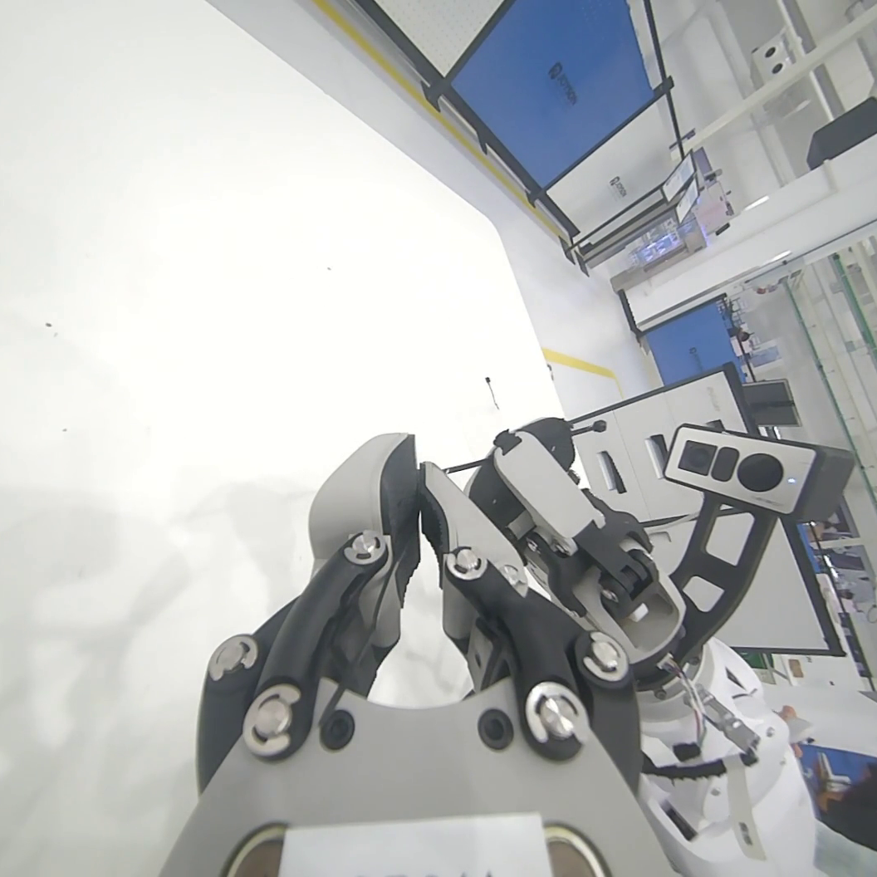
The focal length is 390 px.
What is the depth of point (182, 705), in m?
0.17
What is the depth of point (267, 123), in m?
0.32
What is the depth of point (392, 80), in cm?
184.5
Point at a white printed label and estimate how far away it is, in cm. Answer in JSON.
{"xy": [476, 845], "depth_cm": 4.6}
